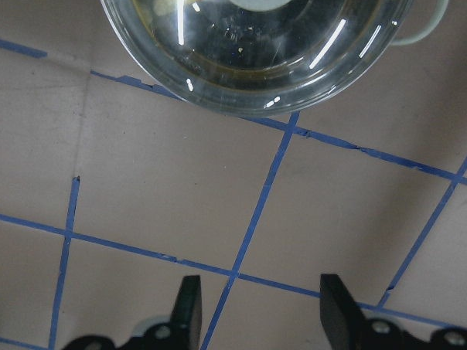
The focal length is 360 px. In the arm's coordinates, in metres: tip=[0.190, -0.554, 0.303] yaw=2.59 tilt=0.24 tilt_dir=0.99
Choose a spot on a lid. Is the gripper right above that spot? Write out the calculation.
Lid: at (239, 65)
Spot straight below the gripper: (245, 131)
Error right in the picture ≈ -0.006 m
Error up in the picture ≈ 0.084 m
Picture right, in the arm's axes = (cos(yaw), sin(yaw)) = (cos(2.59), sin(2.59)) = (-0.852, 0.524)
Picture up, in the arm's axes = (-sin(yaw), cos(yaw)) = (-0.524, -0.852)
Move = error right × picture right + error up × picture up = -0.006 × (-0.852, 0.524) + 0.084 × (-0.524, -0.852) = (-0.039, -0.075) m
Target = tip + move = (0.190, -0.554) + (-0.039, -0.075) = (0.151, -0.629) m
Length of the move = √((-0.039)² + (-0.075)²) = 0.085 m
Lined up (within 0.02 m)? 0.085 ≥ 0.02, so no
